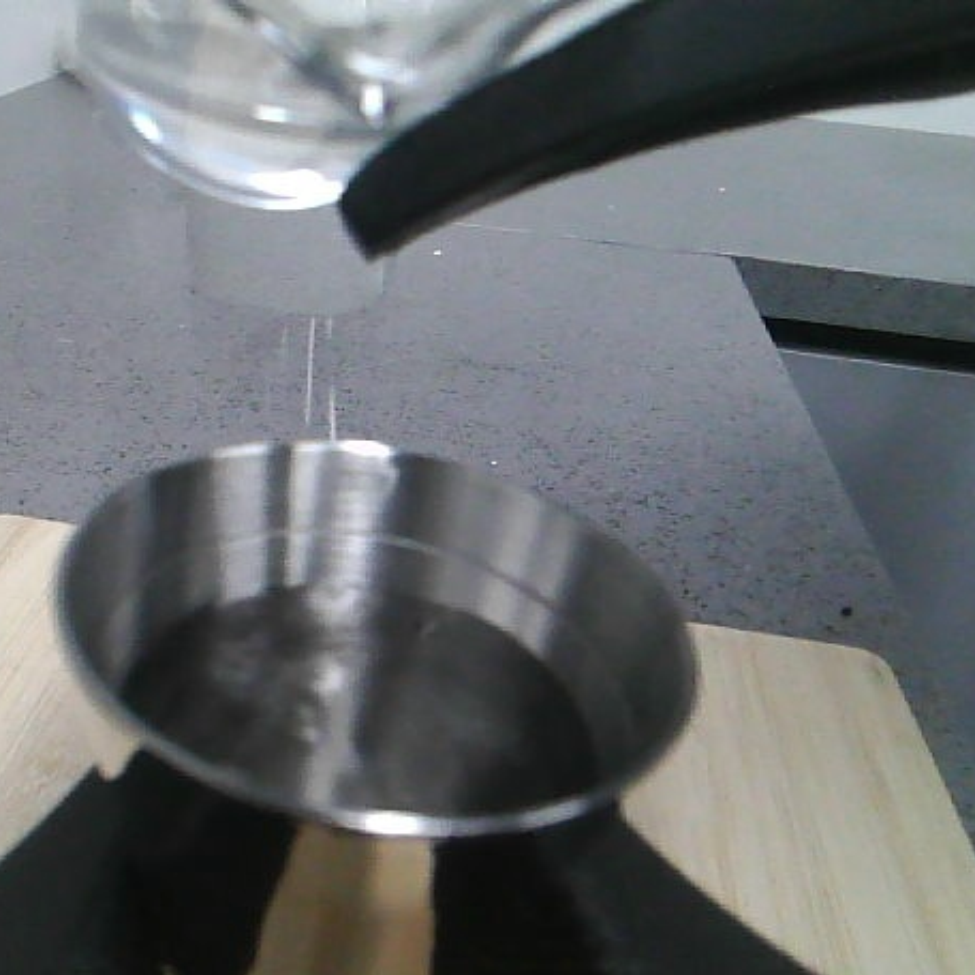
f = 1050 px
Operator: left shift needed to align gripper with the black handle near (661, 73)?
(A) No
(B) Yes
Robot: A
Operator: Is moving up or moving down in the wrist cam view what aims the gripper at the black handle near (661, 73)?
(A) down
(B) up
Robot: B
